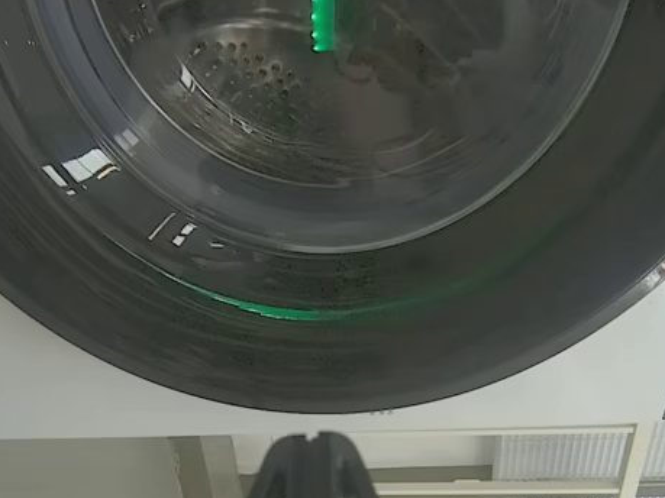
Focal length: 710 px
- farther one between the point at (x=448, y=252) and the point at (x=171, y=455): the point at (x=171, y=455)
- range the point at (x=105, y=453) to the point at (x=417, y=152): 0.960 m
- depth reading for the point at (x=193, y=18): 0.405 m
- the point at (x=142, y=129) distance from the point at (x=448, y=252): 0.188 m
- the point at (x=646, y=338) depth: 0.444 m
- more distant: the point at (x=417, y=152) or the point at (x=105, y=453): the point at (x=105, y=453)
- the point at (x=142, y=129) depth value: 0.412 m
